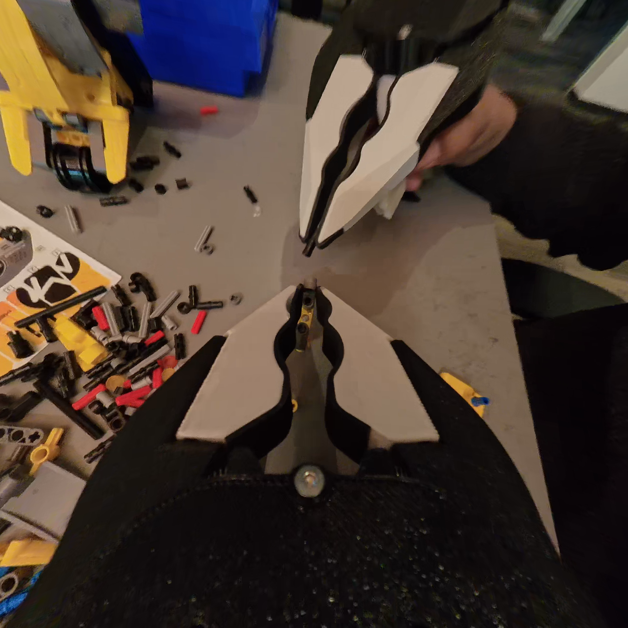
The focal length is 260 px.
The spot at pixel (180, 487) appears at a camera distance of 5.4cm.
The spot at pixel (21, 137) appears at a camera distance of 16.8cm.
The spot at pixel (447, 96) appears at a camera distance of 12.3cm.
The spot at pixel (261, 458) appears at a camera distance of 7.1cm.
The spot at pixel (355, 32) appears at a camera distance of 14.5cm.
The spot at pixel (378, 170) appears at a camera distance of 12.7cm.
